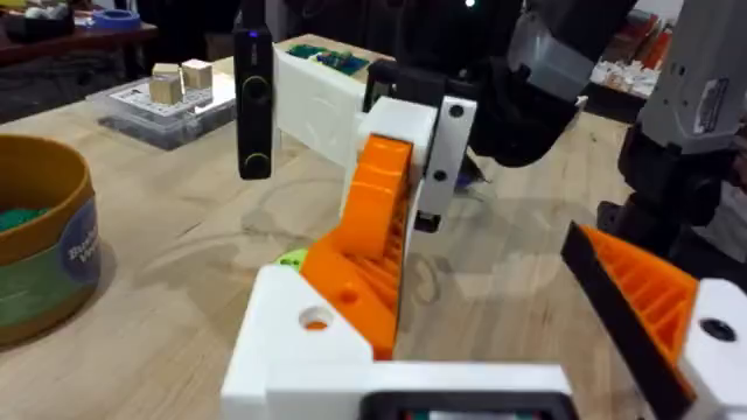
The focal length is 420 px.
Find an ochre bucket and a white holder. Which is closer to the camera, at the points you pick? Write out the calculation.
Ochre bucket: at (42, 244), depth ~ 26.0 cm
White holder: at (297, 338), depth ~ 10.0 cm
Compare the depths: 10.0 < 26.0
Answer: white holder
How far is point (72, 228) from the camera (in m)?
0.277
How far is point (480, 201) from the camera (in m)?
0.523
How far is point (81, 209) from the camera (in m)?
0.281
